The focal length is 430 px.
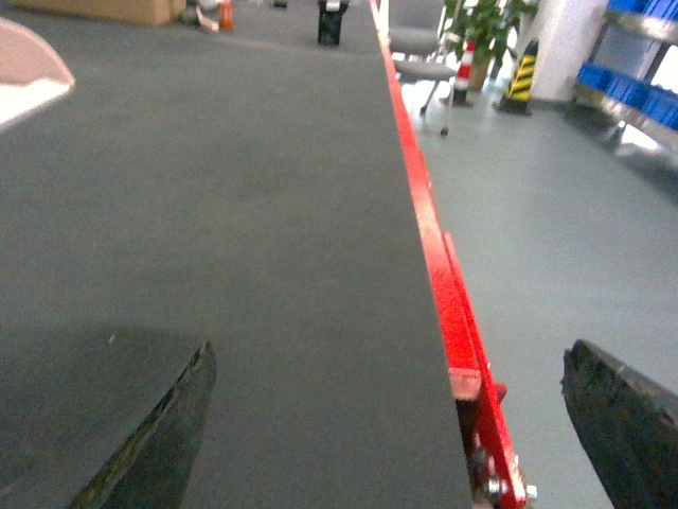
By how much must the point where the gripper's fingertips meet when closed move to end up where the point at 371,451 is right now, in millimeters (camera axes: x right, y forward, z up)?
(9, 197, -110)

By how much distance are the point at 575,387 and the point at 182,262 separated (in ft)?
1.343

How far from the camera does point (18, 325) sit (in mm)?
352

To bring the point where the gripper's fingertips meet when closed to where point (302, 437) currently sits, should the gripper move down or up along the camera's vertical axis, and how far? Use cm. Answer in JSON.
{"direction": "down", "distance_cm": 10.1}

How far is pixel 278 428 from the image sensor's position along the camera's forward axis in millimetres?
304

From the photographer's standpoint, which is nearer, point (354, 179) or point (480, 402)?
point (480, 402)

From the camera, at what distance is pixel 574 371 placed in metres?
0.094

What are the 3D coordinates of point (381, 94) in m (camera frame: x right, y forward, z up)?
(0.088, 1.029, 0.411)

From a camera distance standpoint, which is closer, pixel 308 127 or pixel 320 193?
pixel 320 193

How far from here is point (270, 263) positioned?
1.484 feet

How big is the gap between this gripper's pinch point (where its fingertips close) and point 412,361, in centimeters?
27.6

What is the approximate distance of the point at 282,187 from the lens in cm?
59.9

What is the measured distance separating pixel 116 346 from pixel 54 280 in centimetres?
11.4

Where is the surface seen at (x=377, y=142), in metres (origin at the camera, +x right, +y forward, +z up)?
(0.058, 0.778, 0.222)

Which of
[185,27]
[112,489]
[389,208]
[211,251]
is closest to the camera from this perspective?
[112,489]

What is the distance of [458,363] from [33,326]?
1.183 feet

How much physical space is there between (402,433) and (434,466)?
0.031 m

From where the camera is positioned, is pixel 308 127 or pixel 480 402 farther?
pixel 308 127

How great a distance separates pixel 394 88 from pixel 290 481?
990mm

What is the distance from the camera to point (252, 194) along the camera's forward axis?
1.878 feet

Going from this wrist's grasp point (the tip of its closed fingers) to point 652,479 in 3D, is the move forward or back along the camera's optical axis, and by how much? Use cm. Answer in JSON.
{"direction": "back", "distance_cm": 3.0}

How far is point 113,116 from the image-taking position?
73.6 centimetres

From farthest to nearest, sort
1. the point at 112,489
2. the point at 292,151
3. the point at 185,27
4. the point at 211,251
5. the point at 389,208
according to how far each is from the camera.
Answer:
1. the point at 185,27
2. the point at 292,151
3. the point at 389,208
4. the point at 211,251
5. the point at 112,489

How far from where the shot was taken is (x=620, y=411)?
0.081m

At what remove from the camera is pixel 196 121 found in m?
0.759

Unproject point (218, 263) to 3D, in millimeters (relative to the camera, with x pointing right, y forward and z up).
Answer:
(-133, 442, 0)

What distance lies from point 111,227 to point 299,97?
0.593m
